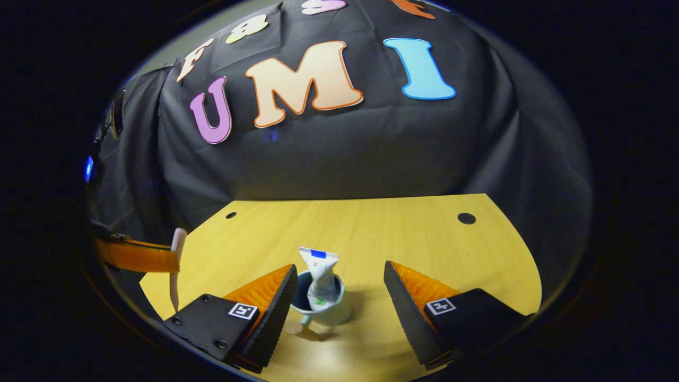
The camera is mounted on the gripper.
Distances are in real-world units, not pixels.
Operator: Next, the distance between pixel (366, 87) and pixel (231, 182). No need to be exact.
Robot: Around 0.69 metres
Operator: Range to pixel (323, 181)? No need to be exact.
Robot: Around 0.59 metres
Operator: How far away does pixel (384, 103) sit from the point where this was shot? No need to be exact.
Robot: Around 0.41 metres
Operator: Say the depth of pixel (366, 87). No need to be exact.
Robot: Around 0.39 metres
